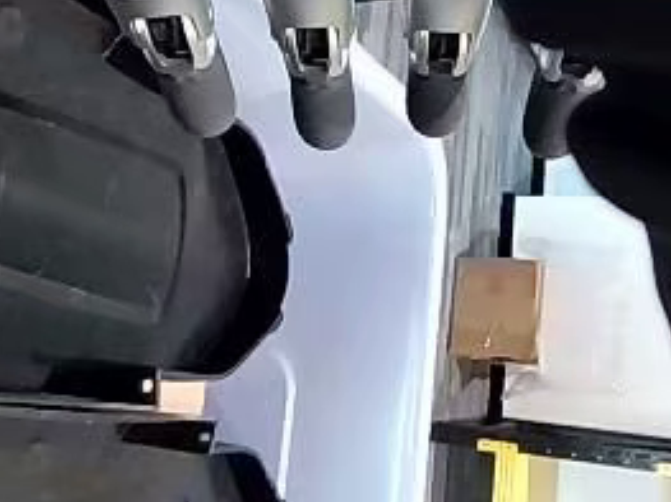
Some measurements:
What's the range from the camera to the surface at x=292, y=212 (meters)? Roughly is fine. 0.46 meters.
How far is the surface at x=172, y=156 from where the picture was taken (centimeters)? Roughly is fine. 37 centimeters.
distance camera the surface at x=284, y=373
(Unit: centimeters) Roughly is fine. 46 centimeters.
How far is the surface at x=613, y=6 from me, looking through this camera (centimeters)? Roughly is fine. 6 centimeters.
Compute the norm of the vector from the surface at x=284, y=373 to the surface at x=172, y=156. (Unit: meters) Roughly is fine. 0.15 meters.
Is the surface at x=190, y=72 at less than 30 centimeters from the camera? Yep.
